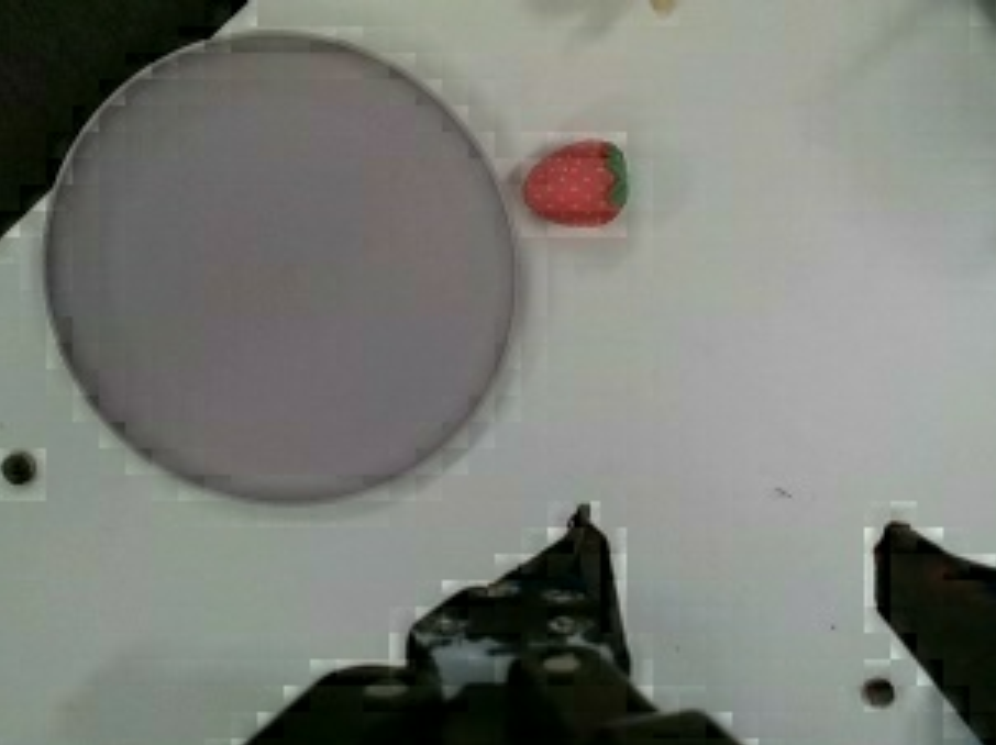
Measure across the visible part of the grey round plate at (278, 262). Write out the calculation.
Real size ≈ 23.3 cm
Edge pixels: (44, 267), (516, 267)
Size in pixels = 516 - 44 = 472 px
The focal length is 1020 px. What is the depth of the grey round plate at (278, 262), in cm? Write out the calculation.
Depth = focal length × real size / size in pixels = 1020 × 23.3 / 472 = 50.4 cm
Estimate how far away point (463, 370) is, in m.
0.51
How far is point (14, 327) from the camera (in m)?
0.53
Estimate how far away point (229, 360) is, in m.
0.51
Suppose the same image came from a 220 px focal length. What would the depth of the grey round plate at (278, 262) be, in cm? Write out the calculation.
Depth = focal length × real size / size in pixels = 220 × 23.3 / 472 = 10.9 cm
